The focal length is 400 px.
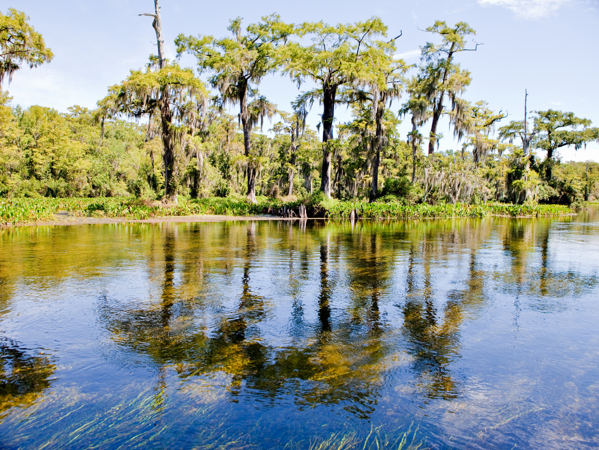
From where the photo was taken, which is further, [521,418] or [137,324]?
[137,324]

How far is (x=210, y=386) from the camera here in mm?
4083

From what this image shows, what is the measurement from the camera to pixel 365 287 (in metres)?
8.23

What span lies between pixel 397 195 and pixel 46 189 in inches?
1328

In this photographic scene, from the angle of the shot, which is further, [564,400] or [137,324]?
[137,324]

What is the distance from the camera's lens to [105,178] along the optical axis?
139 feet

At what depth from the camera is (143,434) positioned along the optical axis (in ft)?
10.9

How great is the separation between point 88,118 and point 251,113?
3455 centimetres

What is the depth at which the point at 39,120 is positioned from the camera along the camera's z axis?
42432mm

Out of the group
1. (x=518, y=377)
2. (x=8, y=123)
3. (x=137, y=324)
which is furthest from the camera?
(x=8, y=123)

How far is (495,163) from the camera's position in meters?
46.0

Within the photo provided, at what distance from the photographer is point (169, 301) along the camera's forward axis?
7.07 meters

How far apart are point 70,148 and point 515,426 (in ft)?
147

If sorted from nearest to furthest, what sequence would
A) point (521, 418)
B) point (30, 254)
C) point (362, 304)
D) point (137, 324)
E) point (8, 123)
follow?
point (521, 418) → point (137, 324) → point (362, 304) → point (30, 254) → point (8, 123)

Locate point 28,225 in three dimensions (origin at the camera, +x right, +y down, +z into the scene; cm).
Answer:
(-1446, 1, 2126)

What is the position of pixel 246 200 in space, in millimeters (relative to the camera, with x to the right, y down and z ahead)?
(-4300, -1974, 32479)

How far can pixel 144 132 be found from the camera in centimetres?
5368

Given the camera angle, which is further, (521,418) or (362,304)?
(362,304)

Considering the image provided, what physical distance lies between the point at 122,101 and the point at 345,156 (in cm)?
2436

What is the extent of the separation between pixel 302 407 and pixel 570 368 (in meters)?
3.18

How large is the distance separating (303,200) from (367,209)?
4784 mm

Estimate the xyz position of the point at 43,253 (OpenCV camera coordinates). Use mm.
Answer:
(-7611, 833, 11850)

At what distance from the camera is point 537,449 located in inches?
127
